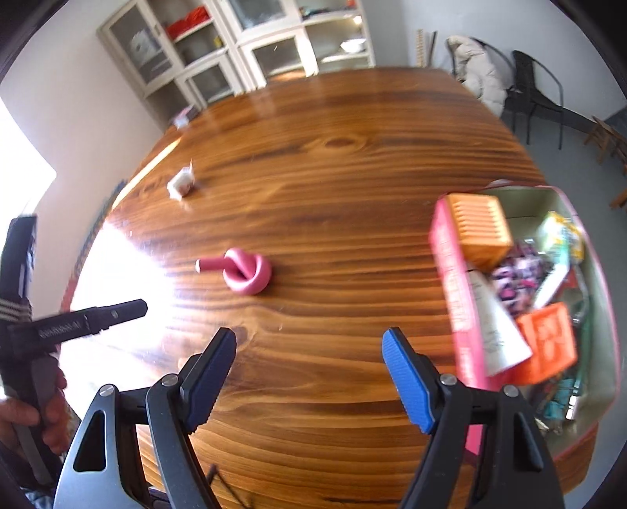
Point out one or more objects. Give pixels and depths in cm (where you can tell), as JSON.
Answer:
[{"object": "pink box", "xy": [454, 282], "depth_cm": 16.4}, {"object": "container", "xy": [588, 391]}]

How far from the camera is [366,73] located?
486 mm

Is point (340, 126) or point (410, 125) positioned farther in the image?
point (340, 126)

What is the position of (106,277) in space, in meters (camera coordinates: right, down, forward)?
(-0.403, 0.021, 0.354)

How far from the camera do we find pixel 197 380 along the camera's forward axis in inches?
2.85

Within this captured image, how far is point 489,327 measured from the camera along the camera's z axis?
0.134 meters

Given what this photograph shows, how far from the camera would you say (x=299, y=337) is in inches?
8.39

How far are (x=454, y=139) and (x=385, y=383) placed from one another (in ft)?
1.162

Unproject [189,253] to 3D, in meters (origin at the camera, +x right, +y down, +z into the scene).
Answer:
(-0.164, -0.020, 0.305)

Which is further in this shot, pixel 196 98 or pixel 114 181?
pixel 196 98

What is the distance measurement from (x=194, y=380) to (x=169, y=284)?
26.4 centimetres

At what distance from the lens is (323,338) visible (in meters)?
0.207

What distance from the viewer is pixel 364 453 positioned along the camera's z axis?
0.490ft

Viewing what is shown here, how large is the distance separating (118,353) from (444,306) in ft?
1.388

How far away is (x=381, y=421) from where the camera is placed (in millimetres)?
160

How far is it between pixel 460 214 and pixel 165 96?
212.3 centimetres

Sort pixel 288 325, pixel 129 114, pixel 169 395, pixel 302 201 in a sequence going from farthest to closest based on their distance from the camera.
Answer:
1. pixel 129 114
2. pixel 302 201
3. pixel 288 325
4. pixel 169 395

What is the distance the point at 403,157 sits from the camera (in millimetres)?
289
